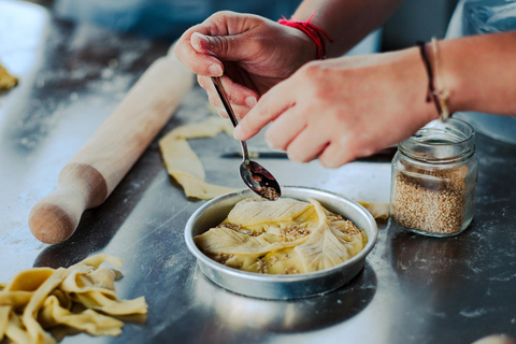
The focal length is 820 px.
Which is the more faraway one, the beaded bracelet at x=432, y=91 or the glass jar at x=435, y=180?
the glass jar

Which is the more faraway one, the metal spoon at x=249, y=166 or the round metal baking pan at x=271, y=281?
the metal spoon

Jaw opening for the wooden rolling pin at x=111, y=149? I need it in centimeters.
5.7 cm

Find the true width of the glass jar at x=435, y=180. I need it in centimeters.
8.3 cm

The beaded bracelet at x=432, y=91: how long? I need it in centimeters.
6.7 cm

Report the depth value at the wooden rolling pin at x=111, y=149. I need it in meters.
0.944 m

